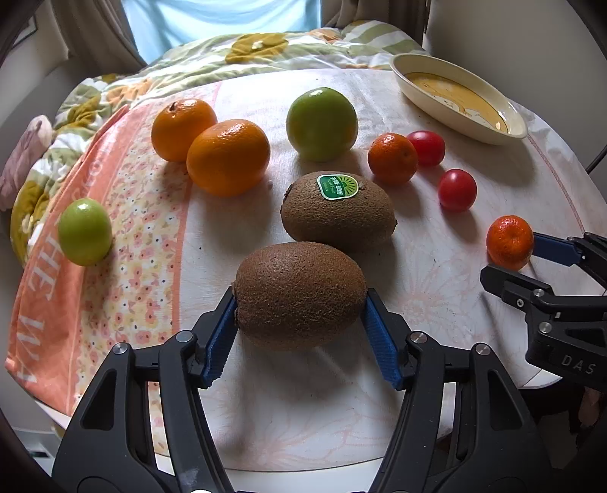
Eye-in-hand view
Q1. Range to the green apple at (321, 118)?
A1. About 141 mm.

Q2. Could you tell me whether the brown kiwi at (298, 295) would fit into a gap 100 mm wide?
A2. Yes.

Q3. How far is the brown kiwi at (298, 295) from me, looking through this camera?
A3. Looks like 87 mm.

